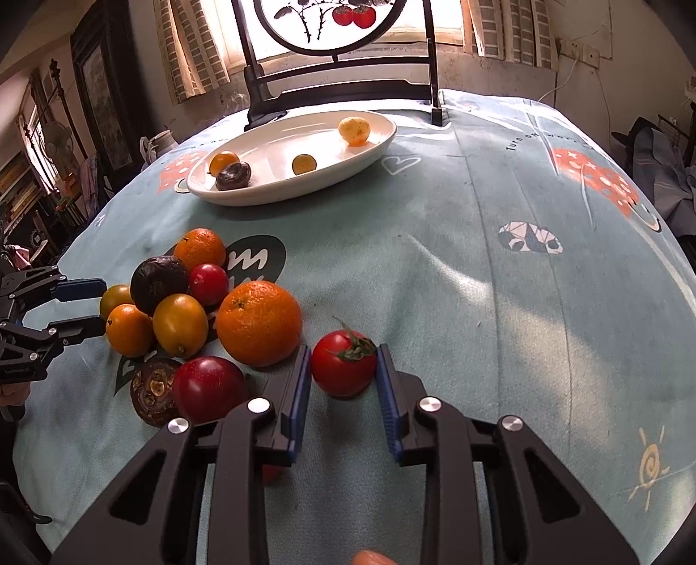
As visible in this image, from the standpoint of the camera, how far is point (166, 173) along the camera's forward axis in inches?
14.93

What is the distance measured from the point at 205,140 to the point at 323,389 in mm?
595

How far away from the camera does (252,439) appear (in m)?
0.063

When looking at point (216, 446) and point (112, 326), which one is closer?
point (216, 446)

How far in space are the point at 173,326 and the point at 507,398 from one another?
0.581 feet

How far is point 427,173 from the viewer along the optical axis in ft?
0.806

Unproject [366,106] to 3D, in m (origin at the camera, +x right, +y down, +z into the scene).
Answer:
(0.036, -0.344, 0.457)

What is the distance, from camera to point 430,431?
0.070m

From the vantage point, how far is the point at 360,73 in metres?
0.853

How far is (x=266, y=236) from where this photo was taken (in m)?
0.216

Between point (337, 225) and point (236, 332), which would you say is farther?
point (337, 225)

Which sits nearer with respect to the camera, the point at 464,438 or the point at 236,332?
the point at 464,438

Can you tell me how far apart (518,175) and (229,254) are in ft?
0.902

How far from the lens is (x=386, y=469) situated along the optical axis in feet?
0.314

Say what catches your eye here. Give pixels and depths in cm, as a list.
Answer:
- red tomato [344, 368]: 10.8 cm
- large orange [259, 322]: 12.3 cm

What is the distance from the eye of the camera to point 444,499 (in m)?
0.042

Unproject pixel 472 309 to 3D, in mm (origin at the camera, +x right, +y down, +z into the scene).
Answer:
(68, 15, 139)

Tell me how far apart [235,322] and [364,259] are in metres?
0.093
